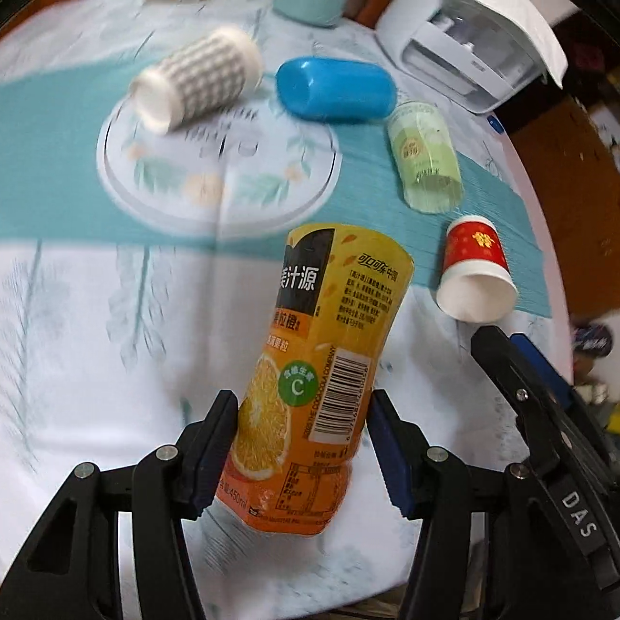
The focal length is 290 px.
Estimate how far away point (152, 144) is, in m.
0.171
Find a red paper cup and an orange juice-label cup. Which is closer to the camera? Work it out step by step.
Red paper cup: pixel (478, 291), depth ≈ 20.4 cm
Orange juice-label cup: pixel (346, 278), depth ≈ 9.8 cm
Depths: 9.8 < 20.4
Answer: orange juice-label cup
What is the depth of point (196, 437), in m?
0.087
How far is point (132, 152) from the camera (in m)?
0.165
